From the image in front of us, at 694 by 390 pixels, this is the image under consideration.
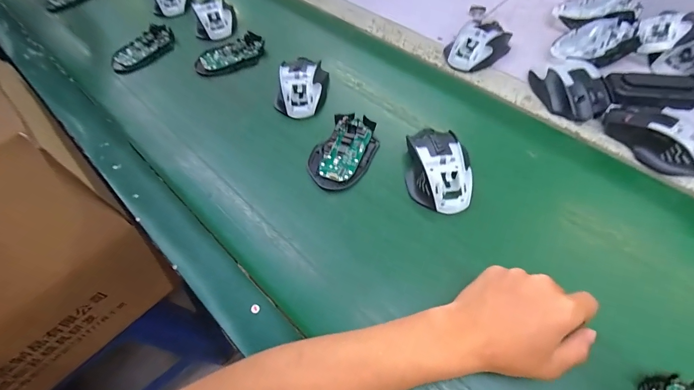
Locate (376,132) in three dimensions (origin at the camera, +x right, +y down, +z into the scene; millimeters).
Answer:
(40, -83, 448)

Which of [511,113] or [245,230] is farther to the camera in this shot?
[511,113]

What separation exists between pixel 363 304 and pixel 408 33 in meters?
0.46

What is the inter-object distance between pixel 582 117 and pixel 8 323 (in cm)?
81.3

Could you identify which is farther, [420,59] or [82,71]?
[82,71]

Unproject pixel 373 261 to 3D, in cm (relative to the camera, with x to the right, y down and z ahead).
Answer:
(2.8, 7.1, 36.0)

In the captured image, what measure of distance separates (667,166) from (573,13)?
12.27 inches

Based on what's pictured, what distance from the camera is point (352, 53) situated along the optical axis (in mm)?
551

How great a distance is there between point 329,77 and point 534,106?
29.7cm

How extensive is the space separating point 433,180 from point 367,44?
30.3cm

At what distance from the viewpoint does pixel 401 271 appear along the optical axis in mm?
357

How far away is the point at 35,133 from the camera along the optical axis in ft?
1.29

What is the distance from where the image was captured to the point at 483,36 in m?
0.50

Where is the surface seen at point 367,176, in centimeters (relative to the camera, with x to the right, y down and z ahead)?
(2.5, -2.3, 41.8)

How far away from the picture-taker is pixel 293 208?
15.48 inches

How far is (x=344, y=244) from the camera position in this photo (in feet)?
1.21

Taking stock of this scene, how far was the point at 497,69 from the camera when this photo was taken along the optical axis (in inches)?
20.22

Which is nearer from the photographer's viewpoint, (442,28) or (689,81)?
(689,81)

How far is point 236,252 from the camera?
37.6cm

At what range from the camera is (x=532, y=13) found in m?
0.59

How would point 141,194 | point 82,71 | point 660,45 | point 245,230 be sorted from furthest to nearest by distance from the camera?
point 82,71, point 660,45, point 141,194, point 245,230

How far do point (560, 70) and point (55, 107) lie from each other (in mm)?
752

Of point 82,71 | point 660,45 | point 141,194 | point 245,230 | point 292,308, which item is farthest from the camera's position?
point 82,71
